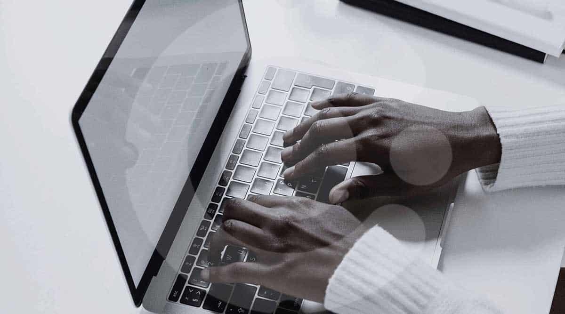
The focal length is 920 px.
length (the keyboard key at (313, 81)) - 0.032m
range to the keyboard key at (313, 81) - 0.749m
